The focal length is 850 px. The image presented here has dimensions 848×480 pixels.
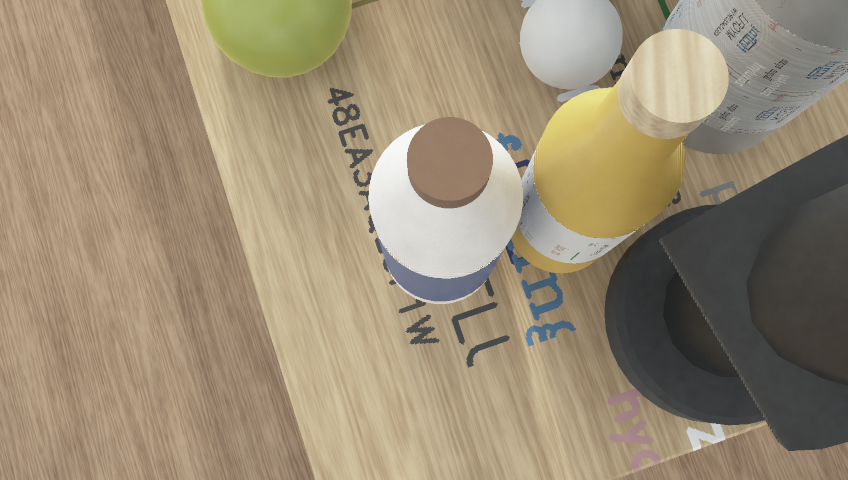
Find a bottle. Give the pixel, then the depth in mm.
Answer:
(617, 152), 297 mm

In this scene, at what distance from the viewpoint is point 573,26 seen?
0.45m

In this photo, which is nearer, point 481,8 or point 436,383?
point 436,383

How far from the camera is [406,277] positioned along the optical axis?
1.315 ft

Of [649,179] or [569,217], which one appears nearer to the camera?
[649,179]

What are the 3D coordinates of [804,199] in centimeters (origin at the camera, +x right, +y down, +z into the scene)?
(13.6, -1.4, 30.2)

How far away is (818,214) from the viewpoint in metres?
0.25

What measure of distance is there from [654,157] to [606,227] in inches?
2.21

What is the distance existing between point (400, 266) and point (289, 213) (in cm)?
13.3

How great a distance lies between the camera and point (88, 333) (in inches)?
45.51

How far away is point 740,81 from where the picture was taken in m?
0.39

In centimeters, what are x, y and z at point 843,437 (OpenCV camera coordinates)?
(15.0, 7.1, 30.3)

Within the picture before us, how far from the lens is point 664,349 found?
438 mm

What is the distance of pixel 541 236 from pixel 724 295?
0.11m

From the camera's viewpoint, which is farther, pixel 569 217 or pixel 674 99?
pixel 569 217

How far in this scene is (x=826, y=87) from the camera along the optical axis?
38.7 cm

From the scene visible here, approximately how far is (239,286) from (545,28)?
80.3 centimetres

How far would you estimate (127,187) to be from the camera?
119.1cm
